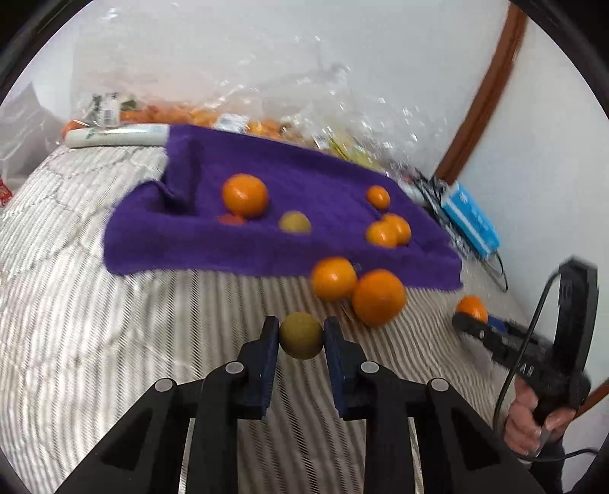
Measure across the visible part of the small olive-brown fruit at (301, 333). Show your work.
Real size ≈ 2.5 cm
Endpoints: (301, 311), (301, 360)
Size in pixels = 360 - 311 = 49 px
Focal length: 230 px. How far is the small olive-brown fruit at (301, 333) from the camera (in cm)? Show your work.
Distance = focal length * real size / size in pixels = 230 * 2.5 / 49 = 11.7 cm
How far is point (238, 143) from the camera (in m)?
0.271
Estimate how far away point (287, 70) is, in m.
0.308
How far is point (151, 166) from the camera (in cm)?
22.3
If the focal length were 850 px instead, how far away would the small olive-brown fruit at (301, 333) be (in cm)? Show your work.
Distance = focal length * real size / size in pixels = 850 * 2.5 / 49 = 43.4 cm
